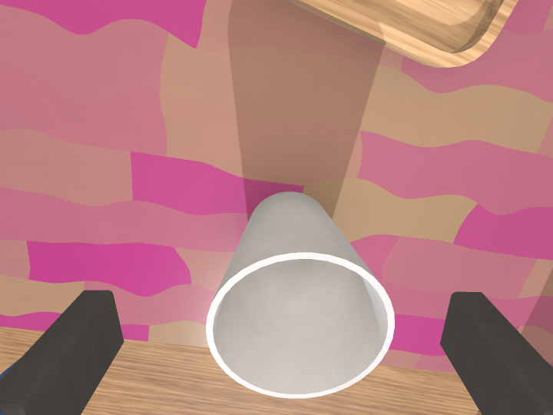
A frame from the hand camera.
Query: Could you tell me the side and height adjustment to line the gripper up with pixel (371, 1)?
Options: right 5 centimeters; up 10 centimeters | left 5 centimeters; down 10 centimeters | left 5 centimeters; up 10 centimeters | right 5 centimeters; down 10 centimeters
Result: right 5 centimeters; up 10 centimeters
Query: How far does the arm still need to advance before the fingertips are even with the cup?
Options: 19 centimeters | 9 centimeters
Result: 9 centimeters
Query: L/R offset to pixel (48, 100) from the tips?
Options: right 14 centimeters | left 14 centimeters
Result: left 14 centimeters
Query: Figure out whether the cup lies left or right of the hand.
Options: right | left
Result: right
